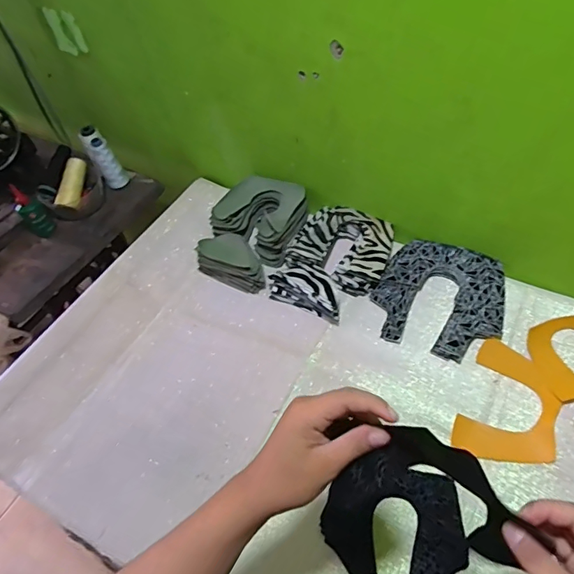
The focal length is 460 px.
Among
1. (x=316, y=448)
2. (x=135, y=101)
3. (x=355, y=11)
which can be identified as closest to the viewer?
(x=316, y=448)

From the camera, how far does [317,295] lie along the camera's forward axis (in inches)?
28.20

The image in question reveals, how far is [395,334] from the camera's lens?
0.70m

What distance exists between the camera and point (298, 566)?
561 millimetres

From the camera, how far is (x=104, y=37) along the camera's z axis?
0.90 metres

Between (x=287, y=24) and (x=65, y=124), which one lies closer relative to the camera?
(x=287, y=24)

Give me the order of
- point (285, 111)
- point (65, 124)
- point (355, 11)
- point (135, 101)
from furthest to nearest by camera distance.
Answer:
point (65, 124) → point (135, 101) → point (285, 111) → point (355, 11)

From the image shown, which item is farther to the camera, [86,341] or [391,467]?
[86,341]

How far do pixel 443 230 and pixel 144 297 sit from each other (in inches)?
20.74

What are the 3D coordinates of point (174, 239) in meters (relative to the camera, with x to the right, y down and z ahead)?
(-0.211, -0.095, 0.902)

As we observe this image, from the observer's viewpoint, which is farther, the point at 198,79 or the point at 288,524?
the point at 198,79

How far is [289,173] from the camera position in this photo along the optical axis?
0.86 meters

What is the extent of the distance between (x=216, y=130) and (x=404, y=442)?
25.50 inches

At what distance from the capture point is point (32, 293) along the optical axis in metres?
0.90

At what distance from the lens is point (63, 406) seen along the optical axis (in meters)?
0.75

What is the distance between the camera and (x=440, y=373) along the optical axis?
65.3cm

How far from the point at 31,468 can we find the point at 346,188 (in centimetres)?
63.4

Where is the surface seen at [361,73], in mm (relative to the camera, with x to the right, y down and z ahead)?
(105, -297, 612)

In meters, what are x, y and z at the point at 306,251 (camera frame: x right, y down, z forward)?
(0.037, -0.063, 0.786)

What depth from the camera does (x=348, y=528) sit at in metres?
0.56

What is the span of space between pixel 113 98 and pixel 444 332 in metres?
0.84

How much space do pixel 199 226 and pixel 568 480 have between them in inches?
28.27

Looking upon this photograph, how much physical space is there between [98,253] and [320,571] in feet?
2.35
